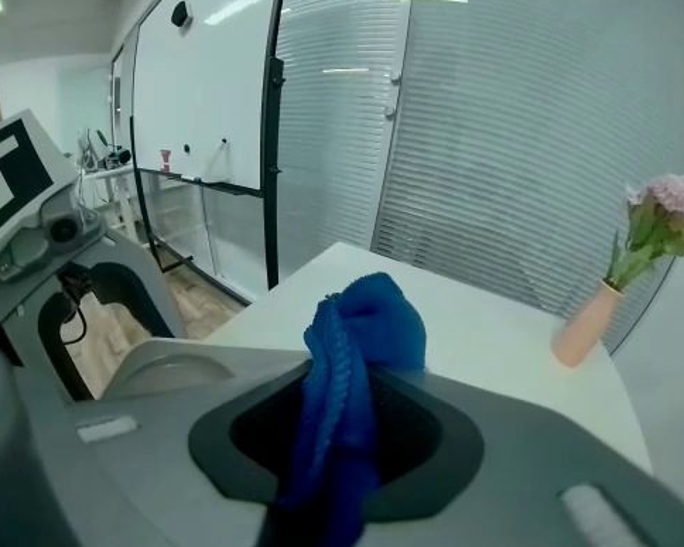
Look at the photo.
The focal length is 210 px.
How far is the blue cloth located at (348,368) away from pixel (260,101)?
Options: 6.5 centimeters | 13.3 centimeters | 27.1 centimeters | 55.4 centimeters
55.4 centimeters
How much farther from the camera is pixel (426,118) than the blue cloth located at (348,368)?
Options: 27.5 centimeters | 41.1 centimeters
41.1 centimeters
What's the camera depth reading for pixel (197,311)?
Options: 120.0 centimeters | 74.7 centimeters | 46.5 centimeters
120.0 centimeters
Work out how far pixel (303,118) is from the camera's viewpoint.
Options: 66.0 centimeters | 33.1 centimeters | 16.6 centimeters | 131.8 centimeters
66.0 centimeters
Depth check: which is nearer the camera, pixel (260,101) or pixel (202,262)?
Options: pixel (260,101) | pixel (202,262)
pixel (260,101)
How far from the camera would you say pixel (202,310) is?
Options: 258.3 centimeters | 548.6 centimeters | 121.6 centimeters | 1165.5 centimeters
121.6 centimeters
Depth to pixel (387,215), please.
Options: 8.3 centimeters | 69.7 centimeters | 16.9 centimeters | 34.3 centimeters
69.7 centimeters
